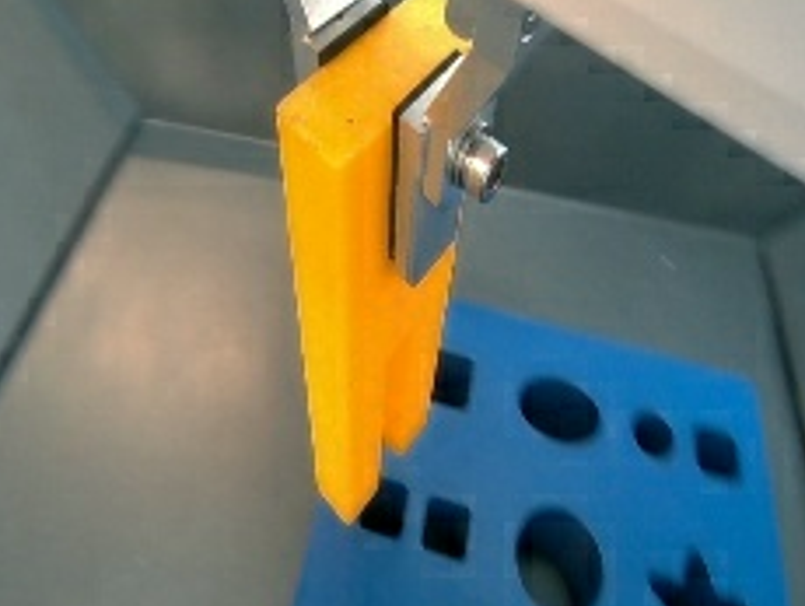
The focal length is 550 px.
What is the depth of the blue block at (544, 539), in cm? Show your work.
Actual size ≈ 23.1 cm
Edges: (313, 539), (775, 539)
Size in the image = 775 - 313 = 462 px
Depth = focal length · actual size / size in the image = 550 · 23.1 / 462 = 27.5 cm
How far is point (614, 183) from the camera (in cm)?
43.6
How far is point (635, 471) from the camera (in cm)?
28.9
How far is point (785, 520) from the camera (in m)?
0.326
